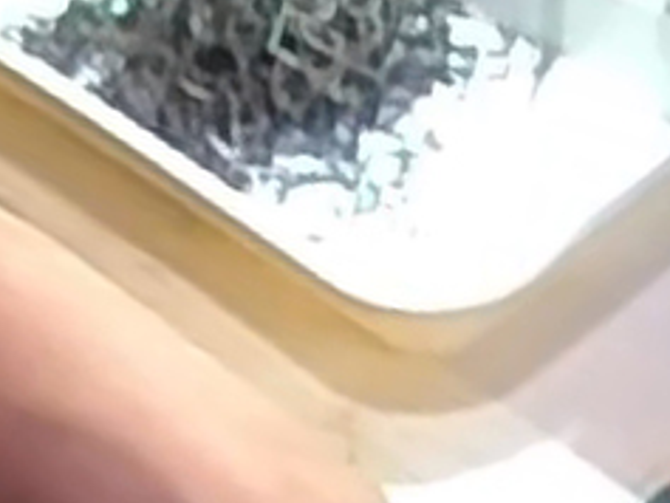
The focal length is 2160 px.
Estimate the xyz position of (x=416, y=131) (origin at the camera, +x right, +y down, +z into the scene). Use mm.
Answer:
(16, -24, 424)

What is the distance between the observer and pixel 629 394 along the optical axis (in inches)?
14.65

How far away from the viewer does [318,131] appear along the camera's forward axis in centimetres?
42.6

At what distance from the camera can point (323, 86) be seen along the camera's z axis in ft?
1.393

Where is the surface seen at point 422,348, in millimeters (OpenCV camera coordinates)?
(16, 17, 383)

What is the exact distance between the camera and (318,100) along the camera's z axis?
0.425 meters

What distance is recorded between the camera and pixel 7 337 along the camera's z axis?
0.952 feet

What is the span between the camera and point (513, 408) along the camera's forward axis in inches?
14.69

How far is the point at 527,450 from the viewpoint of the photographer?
36.7cm

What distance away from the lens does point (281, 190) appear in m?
0.417

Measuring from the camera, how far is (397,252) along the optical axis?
0.410 meters
